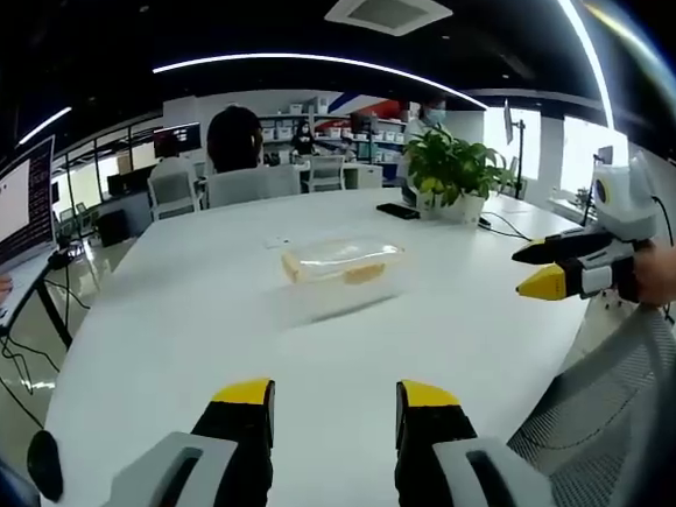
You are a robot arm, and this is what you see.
Query: Guess how far the surface at (499, 91) is from the lens. I need it in m.
Result: 3.900 m.
Query: depth from camera for the leafy green potted plant seen at (451, 167)
I need it in m.
Result: 0.703 m.
Query: Is the flat dark phone seen at (398, 211) at a shallower depth than the person seen at (236, 143)?
Result: Yes.
Query: For this image, determine the depth of the surface at (527, 238). I need it in m.
Result: 0.688 m.
Query: What's the depth to the surface at (231, 91)? I need it in m.
Result: 4.298 m.
Query: Depth to the surface at (184, 101), please. I need it in m.
Result: 3.802 m.
